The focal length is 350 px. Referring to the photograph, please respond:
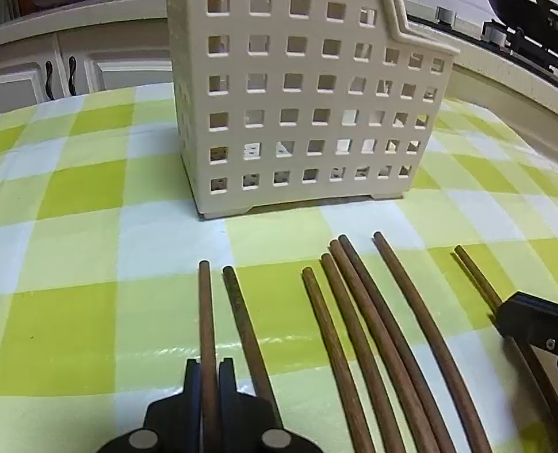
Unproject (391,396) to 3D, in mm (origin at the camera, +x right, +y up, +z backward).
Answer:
(48, -65, -127)

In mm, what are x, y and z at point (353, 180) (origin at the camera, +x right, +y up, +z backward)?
(44, 27, -206)

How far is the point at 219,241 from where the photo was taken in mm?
179

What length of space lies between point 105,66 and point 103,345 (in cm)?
63.2

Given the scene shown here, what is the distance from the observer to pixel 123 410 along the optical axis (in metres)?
0.107

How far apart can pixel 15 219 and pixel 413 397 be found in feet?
0.773

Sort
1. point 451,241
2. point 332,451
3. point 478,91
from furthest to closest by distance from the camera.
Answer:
point 478,91 > point 451,241 > point 332,451

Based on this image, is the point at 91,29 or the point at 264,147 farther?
the point at 91,29

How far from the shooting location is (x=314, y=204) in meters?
0.211

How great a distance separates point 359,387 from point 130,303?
0.104 metres

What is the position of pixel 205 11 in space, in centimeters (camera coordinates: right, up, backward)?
(-2.4, 8.4, -11.7)

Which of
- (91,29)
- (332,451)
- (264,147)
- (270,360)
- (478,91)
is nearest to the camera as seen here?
(332,451)

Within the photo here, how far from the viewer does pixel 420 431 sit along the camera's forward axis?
113 mm

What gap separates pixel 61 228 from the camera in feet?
0.570

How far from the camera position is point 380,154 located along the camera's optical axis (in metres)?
0.198

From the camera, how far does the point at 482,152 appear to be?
336 mm

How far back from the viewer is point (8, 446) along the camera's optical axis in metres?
0.083

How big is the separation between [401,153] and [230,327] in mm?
142

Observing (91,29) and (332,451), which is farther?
(91,29)

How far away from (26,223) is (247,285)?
5.50 inches

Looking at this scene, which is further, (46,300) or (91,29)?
(91,29)

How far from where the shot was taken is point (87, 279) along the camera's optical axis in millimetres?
150

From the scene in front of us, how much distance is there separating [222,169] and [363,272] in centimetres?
8.4
